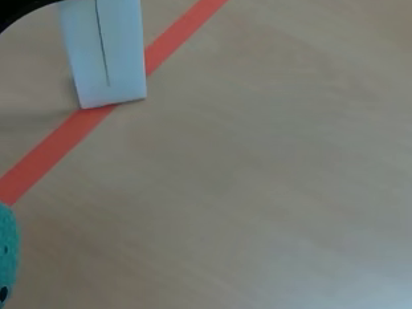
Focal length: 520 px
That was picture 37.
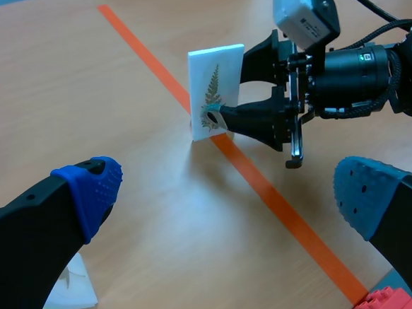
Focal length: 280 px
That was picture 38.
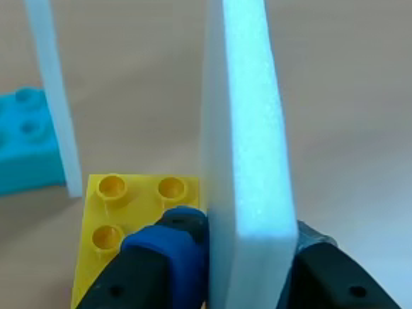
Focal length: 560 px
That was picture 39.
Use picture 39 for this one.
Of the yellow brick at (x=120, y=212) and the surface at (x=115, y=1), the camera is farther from the surface at (x=115, y=1).
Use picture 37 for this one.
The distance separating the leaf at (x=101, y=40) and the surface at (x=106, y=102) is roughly 52mm.
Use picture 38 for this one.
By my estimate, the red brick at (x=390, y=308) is 207mm from the camera.
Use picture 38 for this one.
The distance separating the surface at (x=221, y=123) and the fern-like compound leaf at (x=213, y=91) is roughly 32mm.
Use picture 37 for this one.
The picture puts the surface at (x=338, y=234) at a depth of 321mm.
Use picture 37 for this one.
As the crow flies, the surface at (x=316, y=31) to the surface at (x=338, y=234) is 205mm.
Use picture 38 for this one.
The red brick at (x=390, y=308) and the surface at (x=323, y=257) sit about 61mm from each other.
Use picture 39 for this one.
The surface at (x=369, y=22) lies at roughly 280mm from the camera.
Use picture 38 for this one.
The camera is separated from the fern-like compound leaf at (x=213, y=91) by 272mm.
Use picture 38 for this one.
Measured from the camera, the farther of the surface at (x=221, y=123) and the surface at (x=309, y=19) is the surface at (x=221, y=123).
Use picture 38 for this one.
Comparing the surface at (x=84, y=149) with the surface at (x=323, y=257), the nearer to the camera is the surface at (x=323, y=257).
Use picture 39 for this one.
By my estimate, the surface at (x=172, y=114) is 230mm from the camera.
